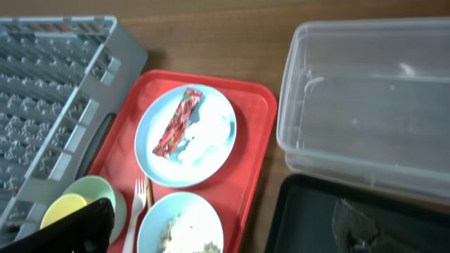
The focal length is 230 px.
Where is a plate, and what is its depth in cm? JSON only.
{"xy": [178, 171], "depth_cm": 37.4}
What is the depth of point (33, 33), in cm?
56.8
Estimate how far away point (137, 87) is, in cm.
47.1
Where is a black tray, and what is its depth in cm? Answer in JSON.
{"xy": [300, 235], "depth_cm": 29.9}
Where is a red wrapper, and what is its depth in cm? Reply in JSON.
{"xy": [176, 129], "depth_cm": 38.7}
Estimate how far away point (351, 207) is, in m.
0.08
